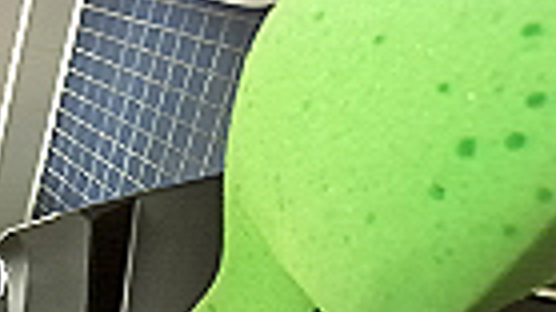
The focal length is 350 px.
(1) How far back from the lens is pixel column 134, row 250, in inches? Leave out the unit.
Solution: 14.6
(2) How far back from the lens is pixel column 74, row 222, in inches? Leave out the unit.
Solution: 14.4
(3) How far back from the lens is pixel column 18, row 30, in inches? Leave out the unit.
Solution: 30.9
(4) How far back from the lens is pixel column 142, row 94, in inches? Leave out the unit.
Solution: 28.1
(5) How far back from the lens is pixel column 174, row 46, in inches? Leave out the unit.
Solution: 26.4
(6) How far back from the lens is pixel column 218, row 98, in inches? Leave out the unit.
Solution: 24.0
